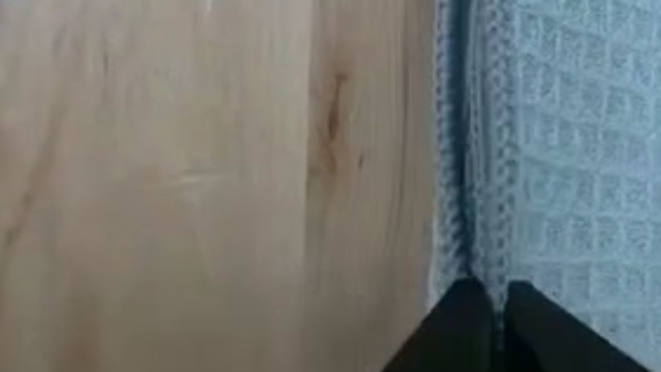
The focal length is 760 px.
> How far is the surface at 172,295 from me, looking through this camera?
9.7 cm
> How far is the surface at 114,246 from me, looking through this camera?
9.3 cm
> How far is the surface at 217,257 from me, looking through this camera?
10.0 cm
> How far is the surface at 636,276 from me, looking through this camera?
14.1 cm
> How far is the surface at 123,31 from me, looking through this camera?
9.3 cm
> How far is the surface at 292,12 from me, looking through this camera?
10.5 cm
